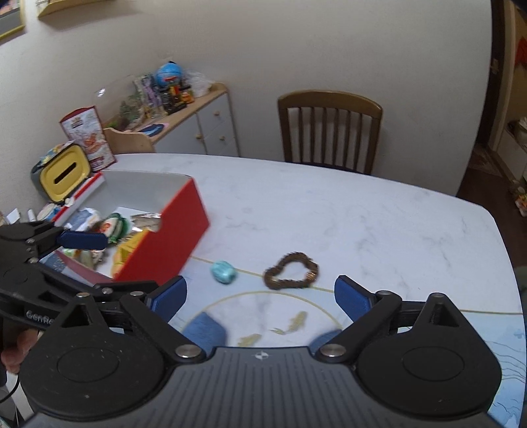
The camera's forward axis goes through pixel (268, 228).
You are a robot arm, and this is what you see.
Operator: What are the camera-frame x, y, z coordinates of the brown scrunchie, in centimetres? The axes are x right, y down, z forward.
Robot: (2.0, 9.2, 34.2)
